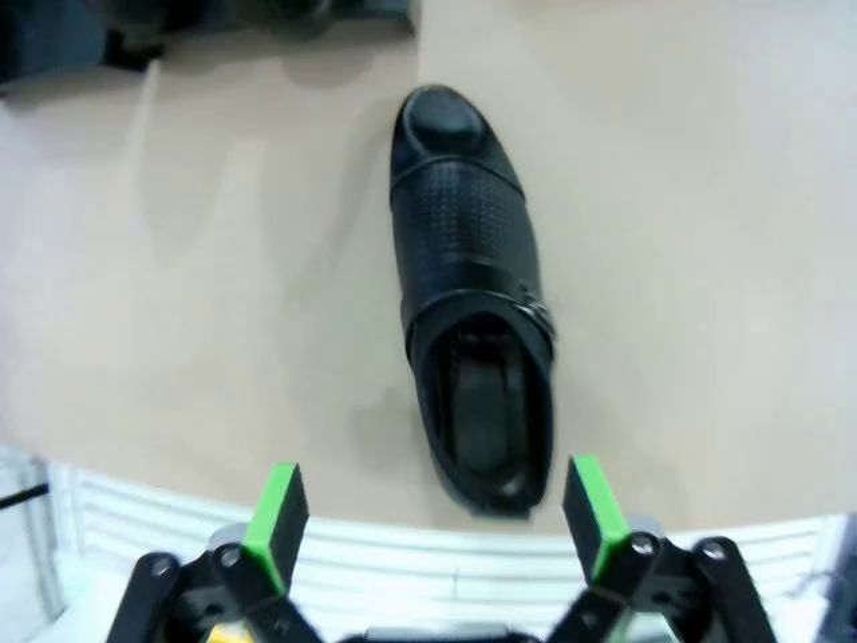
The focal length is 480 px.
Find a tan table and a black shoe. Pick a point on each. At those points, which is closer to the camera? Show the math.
Tan table: pixel (696, 201), depth ≈ 31.3 cm
Black shoe: pixel (469, 363), depth ≈ 24.1 cm
Depths: 24.1 < 31.3
Closer to the camera: black shoe
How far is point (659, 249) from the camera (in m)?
0.315
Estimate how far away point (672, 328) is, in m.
0.316
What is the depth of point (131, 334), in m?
0.329
